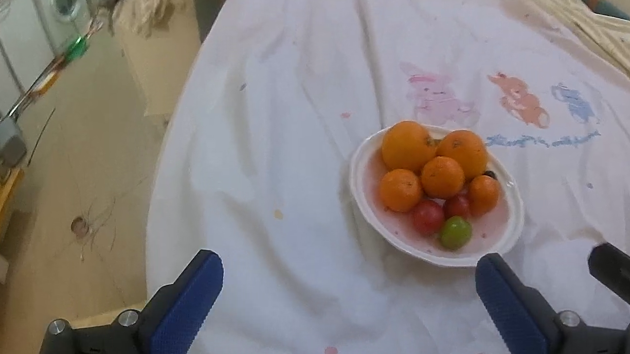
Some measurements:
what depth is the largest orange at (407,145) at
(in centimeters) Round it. Estimated at 31 cm.
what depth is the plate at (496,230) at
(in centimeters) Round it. Estimated at 29 cm.
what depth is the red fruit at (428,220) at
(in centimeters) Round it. Estimated at 28 cm.
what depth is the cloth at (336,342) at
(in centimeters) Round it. Estimated at 21 cm.
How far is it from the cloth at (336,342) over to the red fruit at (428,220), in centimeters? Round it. About 14 cm, straight-line.
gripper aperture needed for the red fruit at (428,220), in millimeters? Probably around 34 mm.
